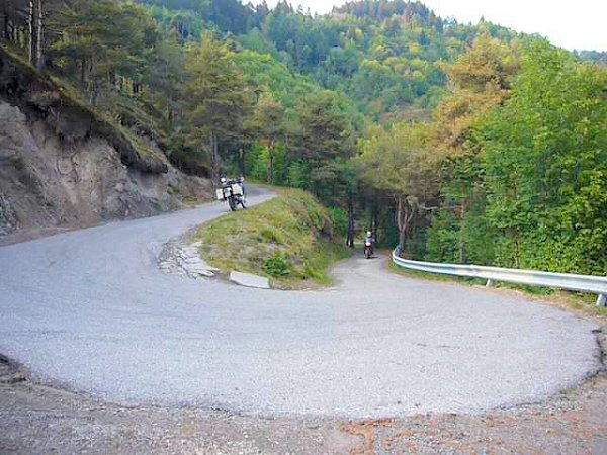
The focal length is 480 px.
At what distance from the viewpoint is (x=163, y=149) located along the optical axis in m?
33.7

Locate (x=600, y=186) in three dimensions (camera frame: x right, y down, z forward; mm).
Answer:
(7675, -1059, 12406)

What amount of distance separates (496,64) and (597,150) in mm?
12808

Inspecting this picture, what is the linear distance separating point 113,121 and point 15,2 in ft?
25.0

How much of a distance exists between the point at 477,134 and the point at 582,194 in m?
6.98

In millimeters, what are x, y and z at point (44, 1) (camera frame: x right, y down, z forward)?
(-12874, -11217, 23812)

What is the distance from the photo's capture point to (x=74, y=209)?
19.0 m

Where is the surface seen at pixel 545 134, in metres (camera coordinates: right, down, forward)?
(6.54, -2.50, 12.95)

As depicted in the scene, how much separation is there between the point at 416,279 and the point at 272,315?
39.8ft

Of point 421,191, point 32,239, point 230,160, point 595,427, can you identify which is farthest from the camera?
point 230,160

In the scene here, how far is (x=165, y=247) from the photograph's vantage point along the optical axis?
13789 mm

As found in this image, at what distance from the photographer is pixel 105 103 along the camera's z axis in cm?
2969

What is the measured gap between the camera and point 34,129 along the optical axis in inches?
738

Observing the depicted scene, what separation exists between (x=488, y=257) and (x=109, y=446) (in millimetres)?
17357

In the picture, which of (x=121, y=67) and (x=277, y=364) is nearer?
(x=277, y=364)

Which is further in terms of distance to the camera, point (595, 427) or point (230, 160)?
point (230, 160)

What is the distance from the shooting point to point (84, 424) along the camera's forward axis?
11.4 ft

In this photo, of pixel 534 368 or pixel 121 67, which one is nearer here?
pixel 534 368

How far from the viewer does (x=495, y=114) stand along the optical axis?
53.5 feet

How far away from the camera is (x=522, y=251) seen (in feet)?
46.2

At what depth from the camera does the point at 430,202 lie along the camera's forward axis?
35.3 meters

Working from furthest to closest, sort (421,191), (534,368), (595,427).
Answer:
(421,191) > (534,368) > (595,427)

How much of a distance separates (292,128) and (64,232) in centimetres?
2851
